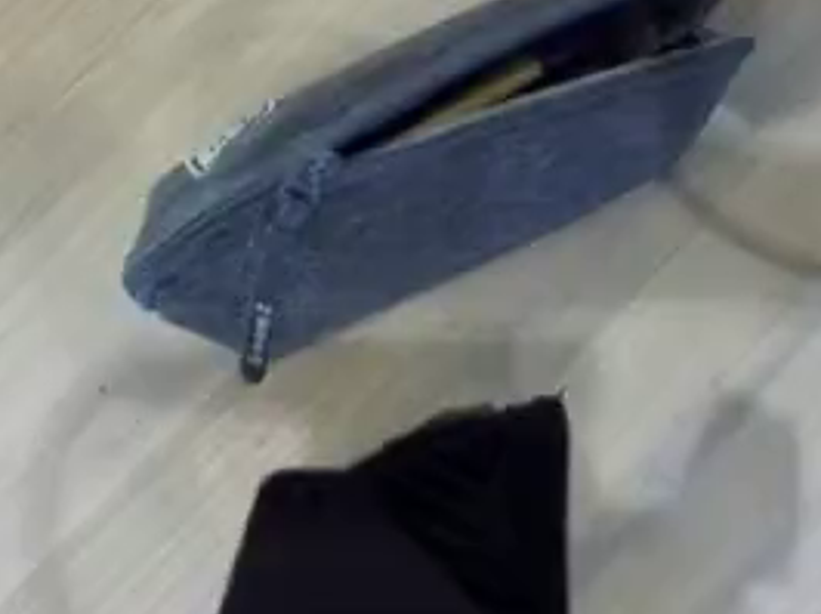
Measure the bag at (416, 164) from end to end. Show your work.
Real span ≈ 22.3 cm
Endpoints: (141, 304), (708, 17)
Span in the image = sqrt((708 - 141)^2 + (304 - 17)^2) = 635 px
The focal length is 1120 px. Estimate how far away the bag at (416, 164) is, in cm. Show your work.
Distance from the camera = focal length * real span / span in the image = 1120 * 22.3 / 635 = 39.3 cm
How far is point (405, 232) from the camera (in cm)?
37.9
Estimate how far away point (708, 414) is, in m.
0.456
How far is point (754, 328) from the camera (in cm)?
46.2
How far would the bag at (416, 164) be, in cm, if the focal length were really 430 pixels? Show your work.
Distance from the camera = focal length * real span / span in the image = 430 * 22.3 / 635 = 15.1 cm
